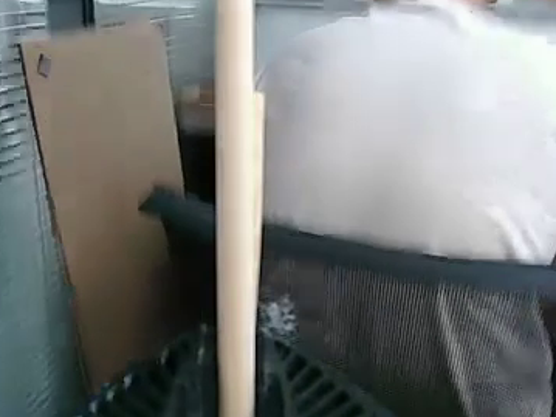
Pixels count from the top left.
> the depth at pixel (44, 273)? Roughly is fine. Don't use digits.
one hundred thirty centimetres
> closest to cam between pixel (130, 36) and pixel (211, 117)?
pixel (130, 36)
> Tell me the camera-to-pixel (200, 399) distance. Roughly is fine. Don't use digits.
twelve centimetres
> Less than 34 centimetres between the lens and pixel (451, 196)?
no
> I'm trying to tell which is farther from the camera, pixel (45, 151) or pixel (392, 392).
pixel (45, 151)
